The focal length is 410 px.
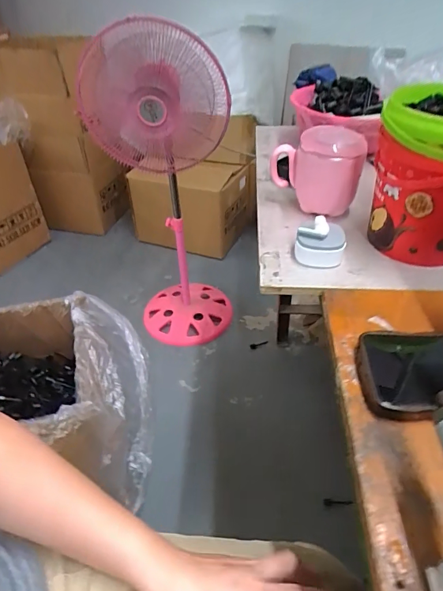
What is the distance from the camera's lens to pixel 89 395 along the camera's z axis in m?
0.656

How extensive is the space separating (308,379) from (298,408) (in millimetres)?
91

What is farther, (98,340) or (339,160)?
(98,340)

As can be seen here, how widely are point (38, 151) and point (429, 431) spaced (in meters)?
1.806

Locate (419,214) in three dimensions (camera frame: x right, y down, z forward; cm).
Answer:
(19.7, -8.0, 40.4)

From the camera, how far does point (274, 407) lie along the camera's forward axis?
1.109 meters

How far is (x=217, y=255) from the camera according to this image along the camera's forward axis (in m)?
1.722

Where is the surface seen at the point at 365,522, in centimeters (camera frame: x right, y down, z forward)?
(9.0, 14.1, 25.2)

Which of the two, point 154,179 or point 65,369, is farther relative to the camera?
point 154,179

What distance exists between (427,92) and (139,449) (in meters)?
0.783

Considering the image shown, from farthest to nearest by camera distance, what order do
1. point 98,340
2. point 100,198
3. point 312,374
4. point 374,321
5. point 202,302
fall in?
point 100,198 → point 202,302 → point 312,374 → point 98,340 → point 374,321

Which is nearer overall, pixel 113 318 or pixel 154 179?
pixel 113 318

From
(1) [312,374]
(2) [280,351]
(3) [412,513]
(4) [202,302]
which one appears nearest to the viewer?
(3) [412,513]

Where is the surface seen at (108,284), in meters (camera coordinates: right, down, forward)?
(-0.450, -0.042, 1.611)

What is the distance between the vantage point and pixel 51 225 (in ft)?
6.202

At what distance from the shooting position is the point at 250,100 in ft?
4.767

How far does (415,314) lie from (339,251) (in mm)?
100

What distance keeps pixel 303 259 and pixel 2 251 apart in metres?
1.540

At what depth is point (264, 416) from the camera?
1098 mm

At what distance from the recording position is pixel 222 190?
1482 mm

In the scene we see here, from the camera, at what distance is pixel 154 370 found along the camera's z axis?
4.050 feet

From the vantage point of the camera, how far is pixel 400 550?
23.7cm

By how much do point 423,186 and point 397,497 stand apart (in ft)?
0.895
